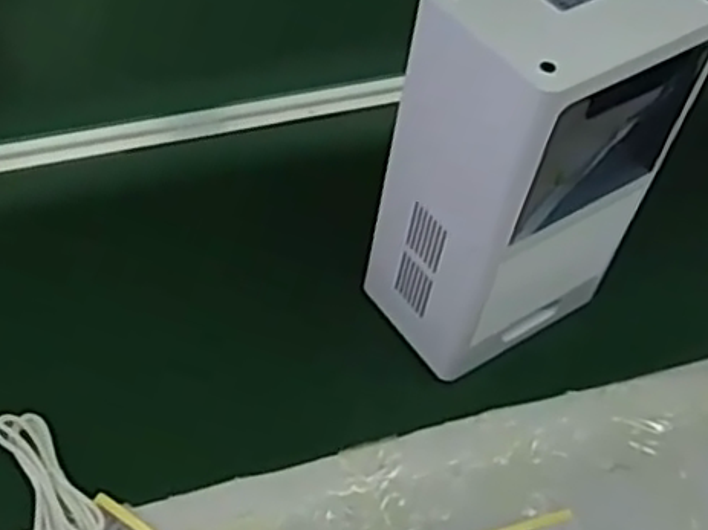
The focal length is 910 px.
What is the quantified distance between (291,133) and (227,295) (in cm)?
18.7

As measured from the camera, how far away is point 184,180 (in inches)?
38.18

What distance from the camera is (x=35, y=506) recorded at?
70.1 centimetres

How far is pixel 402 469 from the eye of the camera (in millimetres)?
764

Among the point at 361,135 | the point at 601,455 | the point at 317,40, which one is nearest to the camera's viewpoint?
the point at 601,455

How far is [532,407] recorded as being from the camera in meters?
0.819

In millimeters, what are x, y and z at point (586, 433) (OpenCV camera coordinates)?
(199, 144, 813)

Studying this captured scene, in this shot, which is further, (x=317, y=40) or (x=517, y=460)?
(x=317, y=40)

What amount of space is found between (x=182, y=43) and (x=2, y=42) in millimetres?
243

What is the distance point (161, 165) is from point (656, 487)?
573mm

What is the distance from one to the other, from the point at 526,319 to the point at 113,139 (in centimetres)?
48.1

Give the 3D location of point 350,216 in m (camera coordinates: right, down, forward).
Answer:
(-0.004, -0.050, 0.929)

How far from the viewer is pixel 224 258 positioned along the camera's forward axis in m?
0.974

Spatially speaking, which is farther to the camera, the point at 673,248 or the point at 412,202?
the point at 673,248

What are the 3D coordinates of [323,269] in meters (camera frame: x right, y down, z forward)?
(-0.033, 0.004, 0.944)

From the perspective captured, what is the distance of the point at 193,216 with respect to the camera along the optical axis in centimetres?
97.5

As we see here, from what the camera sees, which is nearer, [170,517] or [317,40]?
[170,517]

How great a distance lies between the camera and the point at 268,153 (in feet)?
3.106

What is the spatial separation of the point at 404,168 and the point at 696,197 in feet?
1.849

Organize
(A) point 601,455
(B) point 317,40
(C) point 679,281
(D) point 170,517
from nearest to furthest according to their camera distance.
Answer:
(D) point 170,517 → (A) point 601,455 → (C) point 679,281 → (B) point 317,40

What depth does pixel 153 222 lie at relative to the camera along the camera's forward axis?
3.217 ft

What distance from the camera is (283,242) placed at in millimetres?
955

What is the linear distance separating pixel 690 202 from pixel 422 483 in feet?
1.966
